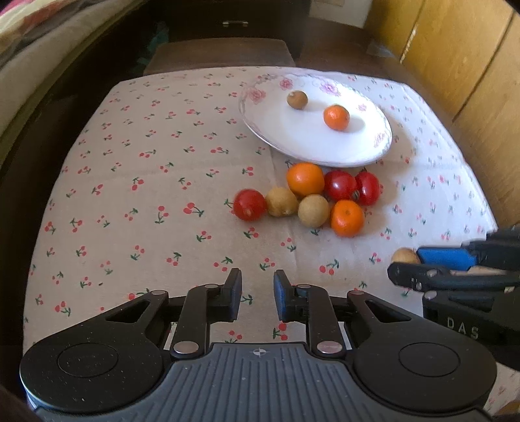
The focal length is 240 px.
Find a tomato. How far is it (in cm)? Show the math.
Location: (249, 204)
Edge pixels: (233, 202), (266, 208)
Size in pixels = sqrt((266 - 233)^2 + (208 - 202)^2) = 34 px
Physical size: about 2.8 cm
Depth = focal length * physical size / size in pixels = 240 * 2.8 / 34 = 19.8 cm
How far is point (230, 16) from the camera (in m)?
0.66
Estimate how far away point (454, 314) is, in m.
0.08
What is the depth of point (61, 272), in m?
0.17
